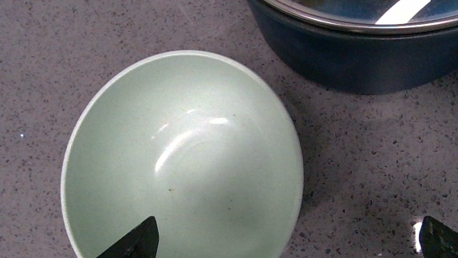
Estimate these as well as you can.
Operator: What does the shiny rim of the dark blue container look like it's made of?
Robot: Shiny metal
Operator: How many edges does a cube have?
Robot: Twelve edges
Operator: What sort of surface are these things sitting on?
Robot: A grey stone-like countertop
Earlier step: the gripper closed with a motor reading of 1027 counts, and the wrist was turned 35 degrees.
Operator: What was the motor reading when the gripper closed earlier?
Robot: The motor reading was 1027 counts.
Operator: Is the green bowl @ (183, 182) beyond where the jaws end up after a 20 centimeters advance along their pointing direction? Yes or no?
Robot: no
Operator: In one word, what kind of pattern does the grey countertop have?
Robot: Speckled
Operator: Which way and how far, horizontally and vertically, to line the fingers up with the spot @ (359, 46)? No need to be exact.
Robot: 3 centimeters right, then 4 centimeters up
